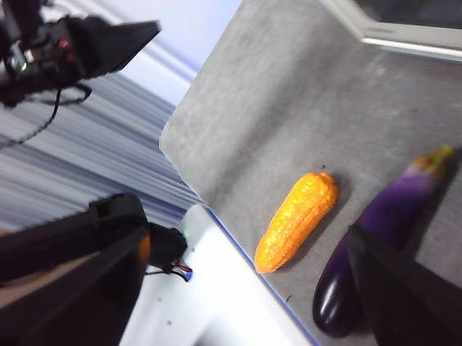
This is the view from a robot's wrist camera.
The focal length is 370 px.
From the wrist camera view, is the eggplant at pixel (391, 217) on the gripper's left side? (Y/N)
N
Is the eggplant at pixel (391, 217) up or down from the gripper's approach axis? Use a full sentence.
In the gripper's frame, pointing straight at the eggplant at pixel (391, 217) requires the gripper to move down.
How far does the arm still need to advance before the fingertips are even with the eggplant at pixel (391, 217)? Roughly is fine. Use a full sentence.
The approach-axis offset between the TCP and the eggplant at pixel (391, 217) is 18 centimeters.
